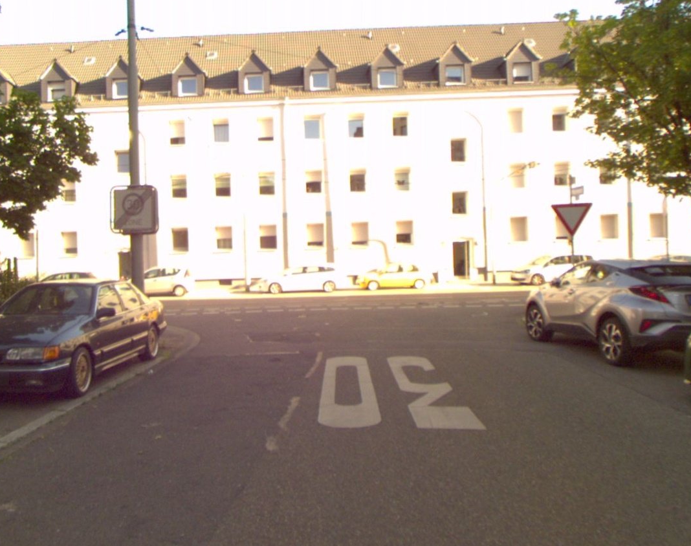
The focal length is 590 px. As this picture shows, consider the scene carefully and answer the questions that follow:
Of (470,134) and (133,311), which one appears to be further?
(470,134)

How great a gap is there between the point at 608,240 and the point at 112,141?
28673 millimetres

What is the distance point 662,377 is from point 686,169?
1136 cm

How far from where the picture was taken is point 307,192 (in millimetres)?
33847

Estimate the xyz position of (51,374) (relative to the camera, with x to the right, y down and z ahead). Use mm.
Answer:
(-3370, 1154, 6250)

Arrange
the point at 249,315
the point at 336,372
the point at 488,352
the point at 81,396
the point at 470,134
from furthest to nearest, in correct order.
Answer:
the point at 470,134, the point at 249,315, the point at 488,352, the point at 336,372, the point at 81,396

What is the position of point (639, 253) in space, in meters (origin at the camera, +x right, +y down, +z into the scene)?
(15.84, -1.14, 35.83)

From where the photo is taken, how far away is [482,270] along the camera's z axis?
35.2 meters

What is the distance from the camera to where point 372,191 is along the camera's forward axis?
3408cm

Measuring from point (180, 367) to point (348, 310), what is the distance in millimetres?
9831

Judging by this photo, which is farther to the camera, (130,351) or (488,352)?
(488,352)

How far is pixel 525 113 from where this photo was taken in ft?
116

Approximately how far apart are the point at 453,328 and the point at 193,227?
862 inches

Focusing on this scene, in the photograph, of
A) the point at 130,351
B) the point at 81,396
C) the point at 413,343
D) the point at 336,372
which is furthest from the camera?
the point at 413,343

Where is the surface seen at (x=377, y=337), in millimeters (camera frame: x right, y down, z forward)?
(549, 1351, 12753)

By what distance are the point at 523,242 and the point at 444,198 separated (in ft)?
16.5

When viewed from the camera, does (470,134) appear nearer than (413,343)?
No

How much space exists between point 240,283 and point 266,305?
11.8 meters

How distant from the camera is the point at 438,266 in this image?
114 ft

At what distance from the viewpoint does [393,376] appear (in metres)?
8.55

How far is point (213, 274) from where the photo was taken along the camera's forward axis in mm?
33018

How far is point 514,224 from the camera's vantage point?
3556 centimetres

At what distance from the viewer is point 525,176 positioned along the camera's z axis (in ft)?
117
